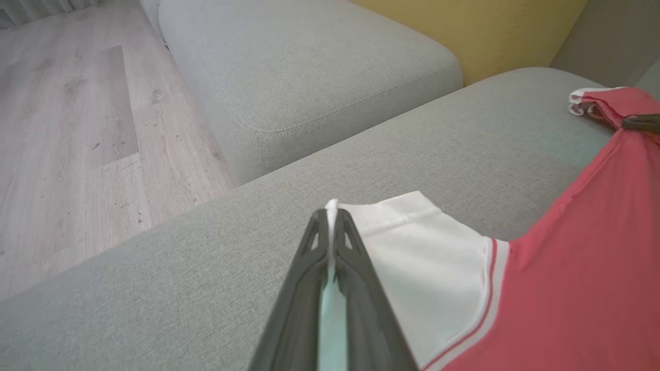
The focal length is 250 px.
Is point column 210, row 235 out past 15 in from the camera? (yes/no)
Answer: no
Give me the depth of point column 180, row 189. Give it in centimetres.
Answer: 79.6
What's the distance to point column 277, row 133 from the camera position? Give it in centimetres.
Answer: 43.1
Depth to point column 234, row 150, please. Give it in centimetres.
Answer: 48.4
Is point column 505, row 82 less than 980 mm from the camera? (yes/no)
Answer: yes
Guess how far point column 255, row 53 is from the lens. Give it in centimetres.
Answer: 54.3
